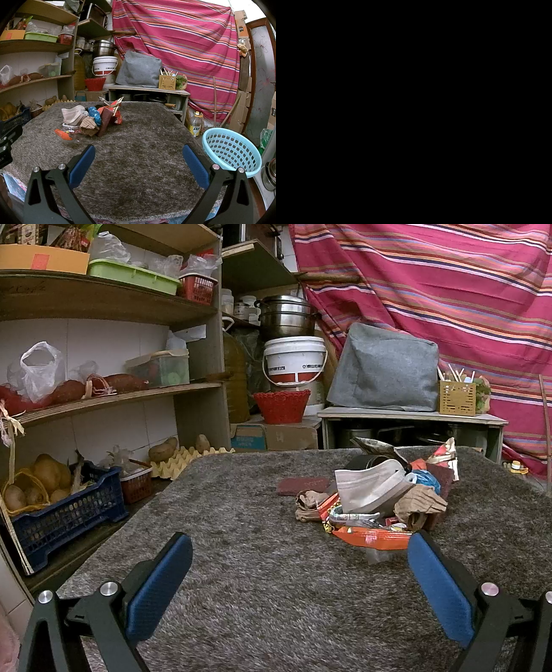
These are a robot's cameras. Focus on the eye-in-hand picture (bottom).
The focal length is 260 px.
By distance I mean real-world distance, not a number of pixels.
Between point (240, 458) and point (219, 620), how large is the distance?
45.8 centimetres

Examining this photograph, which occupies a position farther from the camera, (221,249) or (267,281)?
(267,281)

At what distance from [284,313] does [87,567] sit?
120.2cm

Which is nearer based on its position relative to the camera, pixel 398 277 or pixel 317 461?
pixel 317 461

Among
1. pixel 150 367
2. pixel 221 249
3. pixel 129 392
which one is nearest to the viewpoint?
pixel 129 392

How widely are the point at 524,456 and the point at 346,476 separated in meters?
1.50

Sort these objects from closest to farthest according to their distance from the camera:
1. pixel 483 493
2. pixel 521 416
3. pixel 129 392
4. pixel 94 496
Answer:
pixel 483 493 → pixel 94 496 → pixel 129 392 → pixel 521 416

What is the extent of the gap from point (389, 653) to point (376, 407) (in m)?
1.03

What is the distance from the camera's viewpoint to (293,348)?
44.20 inches

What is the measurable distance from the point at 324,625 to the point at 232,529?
194 millimetres

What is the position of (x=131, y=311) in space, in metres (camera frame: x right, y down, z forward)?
(-0.484, -0.452, 0.687)

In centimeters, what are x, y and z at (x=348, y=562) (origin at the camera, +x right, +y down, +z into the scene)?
(7.5, 12.1, 25.0)

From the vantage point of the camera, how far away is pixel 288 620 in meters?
0.18

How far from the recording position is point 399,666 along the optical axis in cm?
12.0

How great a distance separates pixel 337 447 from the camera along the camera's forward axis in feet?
3.69

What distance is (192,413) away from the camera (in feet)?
3.46

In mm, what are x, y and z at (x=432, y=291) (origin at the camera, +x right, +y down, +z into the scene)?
(781, -830, 1002)

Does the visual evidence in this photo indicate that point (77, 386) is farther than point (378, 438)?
No

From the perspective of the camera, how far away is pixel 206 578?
244 millimetres

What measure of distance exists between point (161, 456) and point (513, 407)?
5.616ft

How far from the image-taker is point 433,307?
40.14 inches

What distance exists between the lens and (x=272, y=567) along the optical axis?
0.26m

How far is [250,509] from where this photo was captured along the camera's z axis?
1.302ft
